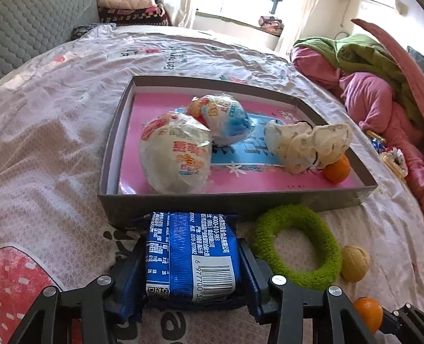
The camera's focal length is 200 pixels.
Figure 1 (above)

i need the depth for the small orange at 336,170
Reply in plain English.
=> Around 19.3 cm.
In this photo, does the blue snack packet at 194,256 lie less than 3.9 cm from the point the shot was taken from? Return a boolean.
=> False
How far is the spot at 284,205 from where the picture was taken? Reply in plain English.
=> I'd say 13.9 cm.
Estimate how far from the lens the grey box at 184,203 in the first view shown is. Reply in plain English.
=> Depth: 11.3 cm.
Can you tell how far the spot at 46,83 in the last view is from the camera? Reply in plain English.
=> Looks like 23.1 cm.
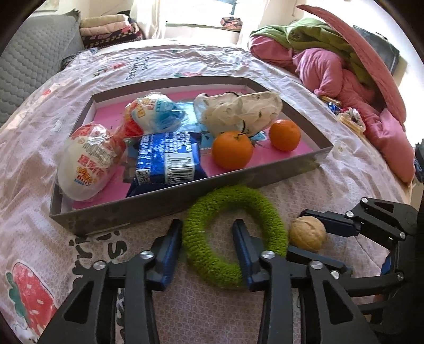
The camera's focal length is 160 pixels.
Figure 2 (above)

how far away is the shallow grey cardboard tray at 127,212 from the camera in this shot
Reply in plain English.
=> About 10.0 cm.
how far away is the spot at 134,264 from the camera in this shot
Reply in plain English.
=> Somewhere near 6.8 cm.
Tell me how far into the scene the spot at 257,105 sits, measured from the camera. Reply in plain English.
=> The depth is 14.2 cm.
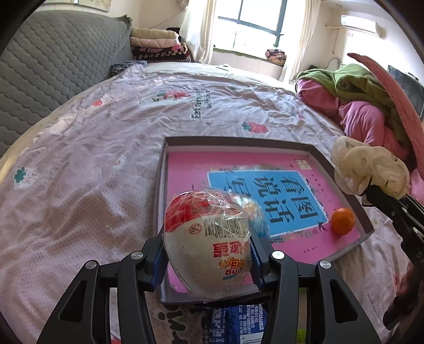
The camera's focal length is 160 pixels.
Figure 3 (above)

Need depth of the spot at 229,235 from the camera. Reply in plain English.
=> Around 7.9 cm.
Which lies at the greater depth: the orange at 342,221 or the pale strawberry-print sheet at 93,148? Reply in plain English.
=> The pale strawberry-print sheet is the farther one.
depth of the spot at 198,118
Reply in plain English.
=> Roughly 36.3 cm.
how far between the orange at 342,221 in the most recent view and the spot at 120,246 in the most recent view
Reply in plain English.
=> About 27.3 cm apart.
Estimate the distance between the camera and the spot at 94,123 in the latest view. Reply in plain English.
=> 28.7 cm.
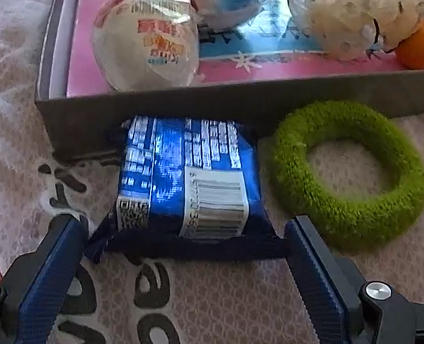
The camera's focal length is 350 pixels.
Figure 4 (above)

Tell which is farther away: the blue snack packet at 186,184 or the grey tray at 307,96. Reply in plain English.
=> The grey tray is further.
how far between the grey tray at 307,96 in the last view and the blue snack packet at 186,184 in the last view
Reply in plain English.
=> 7.5 cm or so.
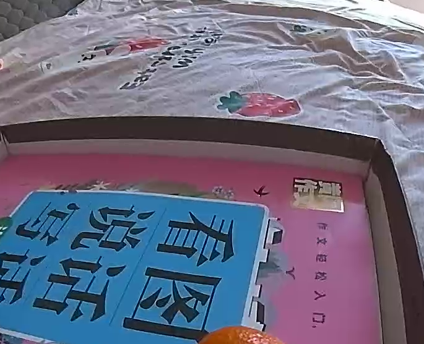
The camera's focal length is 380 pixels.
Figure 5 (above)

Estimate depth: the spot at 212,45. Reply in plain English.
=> Approximately 51.3 cm.
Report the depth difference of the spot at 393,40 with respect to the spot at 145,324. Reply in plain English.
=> Estimated 46.4 cm.
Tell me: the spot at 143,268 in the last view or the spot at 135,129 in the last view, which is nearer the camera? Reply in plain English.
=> I'd say the spot at 143,268 in the last view.
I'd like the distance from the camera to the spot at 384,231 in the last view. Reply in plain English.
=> 18.6 cm.
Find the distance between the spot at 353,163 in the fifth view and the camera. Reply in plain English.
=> Around 24.3 cm.
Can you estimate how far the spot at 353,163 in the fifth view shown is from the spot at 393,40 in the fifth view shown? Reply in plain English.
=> I get 50.3 cm.
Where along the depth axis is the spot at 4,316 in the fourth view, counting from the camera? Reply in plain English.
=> Roughly 6.7 cm from the viewpoint.
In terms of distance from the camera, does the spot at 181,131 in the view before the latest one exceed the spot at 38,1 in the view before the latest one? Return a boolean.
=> False
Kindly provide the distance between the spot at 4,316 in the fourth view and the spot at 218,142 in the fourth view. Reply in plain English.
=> Around 9.8 cm.
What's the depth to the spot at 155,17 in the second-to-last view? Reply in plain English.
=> 14.0 cm, roughly.
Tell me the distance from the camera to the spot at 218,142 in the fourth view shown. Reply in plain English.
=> 13.8 cm, roughly.
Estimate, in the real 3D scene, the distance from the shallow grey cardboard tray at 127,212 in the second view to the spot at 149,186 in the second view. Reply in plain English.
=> approx 2.5 cm
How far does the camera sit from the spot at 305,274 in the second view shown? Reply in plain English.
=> Maybe 6.3 cm.
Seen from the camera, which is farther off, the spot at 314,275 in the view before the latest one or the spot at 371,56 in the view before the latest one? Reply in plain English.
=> That's the spot at 371,56 in the view before the latest one.
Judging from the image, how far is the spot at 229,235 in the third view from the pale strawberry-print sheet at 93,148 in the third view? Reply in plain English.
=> approx 27.3 cm
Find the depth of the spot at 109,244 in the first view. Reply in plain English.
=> 10.5 cm, roughly.
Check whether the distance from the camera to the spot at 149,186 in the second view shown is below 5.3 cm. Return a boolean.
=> False
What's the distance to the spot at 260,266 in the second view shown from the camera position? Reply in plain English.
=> About 7.3 cm.
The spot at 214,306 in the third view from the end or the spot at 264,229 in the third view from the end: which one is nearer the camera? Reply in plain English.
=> The spot at 214,306 in the third view from the end, I think.
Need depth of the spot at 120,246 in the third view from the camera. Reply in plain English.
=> Roughly 14.4 cm.
